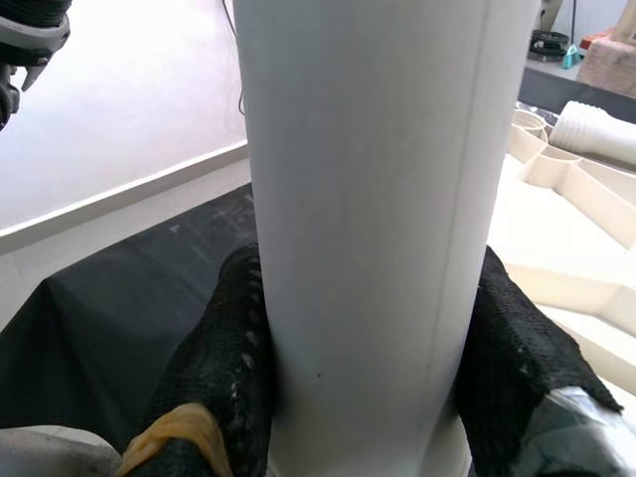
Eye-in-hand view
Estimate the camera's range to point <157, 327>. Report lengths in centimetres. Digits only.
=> 25.4
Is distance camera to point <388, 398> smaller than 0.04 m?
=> no
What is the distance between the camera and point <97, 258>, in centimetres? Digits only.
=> 29.5
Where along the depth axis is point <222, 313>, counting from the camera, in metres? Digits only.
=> 0.065
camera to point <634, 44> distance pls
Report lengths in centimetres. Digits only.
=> 84.9
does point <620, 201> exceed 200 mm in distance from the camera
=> yes
